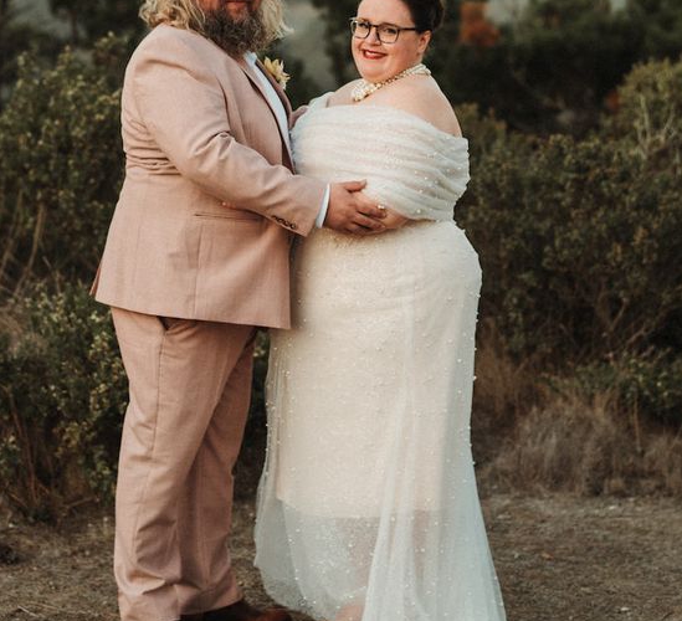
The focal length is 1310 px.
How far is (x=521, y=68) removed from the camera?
1531 centimetres

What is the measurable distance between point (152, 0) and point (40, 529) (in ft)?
8.24

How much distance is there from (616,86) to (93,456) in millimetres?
10135

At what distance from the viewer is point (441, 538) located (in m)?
4.04

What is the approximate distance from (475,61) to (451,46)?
497mm

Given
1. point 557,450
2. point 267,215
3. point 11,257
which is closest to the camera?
point 267,215

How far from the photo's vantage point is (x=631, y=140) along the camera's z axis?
889 cm

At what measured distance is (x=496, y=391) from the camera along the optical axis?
7246mm

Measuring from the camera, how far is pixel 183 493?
4.35m

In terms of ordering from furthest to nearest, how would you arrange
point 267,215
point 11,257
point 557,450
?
point 11,257 → point 557,450 → point 267,215

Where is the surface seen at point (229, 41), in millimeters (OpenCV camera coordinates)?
(-347, -836, 4065)

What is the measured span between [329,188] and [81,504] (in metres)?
2.54

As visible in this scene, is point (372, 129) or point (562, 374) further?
point (562, 374)

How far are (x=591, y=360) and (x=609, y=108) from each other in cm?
798

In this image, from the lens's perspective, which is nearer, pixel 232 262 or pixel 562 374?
pixel 232 262

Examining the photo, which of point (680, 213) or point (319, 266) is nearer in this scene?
point (319, 266)

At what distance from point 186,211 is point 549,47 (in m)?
11.9

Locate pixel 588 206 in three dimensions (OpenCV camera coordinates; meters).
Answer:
(1.40, -0.59, 7.45)

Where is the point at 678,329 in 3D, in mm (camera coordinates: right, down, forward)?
(1933, 110, 7566)

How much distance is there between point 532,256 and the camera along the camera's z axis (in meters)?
7.52

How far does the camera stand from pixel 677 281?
746 centimetres

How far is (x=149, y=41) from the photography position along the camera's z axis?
393 centimetres

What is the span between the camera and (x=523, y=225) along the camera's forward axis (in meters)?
7.47
